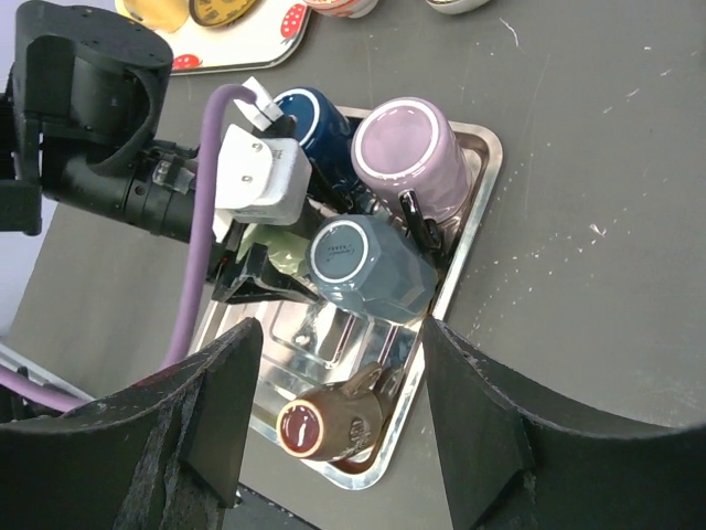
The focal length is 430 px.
Query: How far sideways must you move the gripper to be aligned with the brown mug at <334, 420>, in millimetres?
Result: Probably 10 mm to the left.
Query: Is the gripper going to be short of the tray at <317, 345> even after moving 310 mm in the direction it points? Answer yes or no.
Result: no
Query: hmm, the tray at <317, 345>... left of my hand or right?
Result: left
Query: Please report the distance between the lens and the brown mug at <334, 420>. (in millimetres)
Result: 325 mm, roughly.
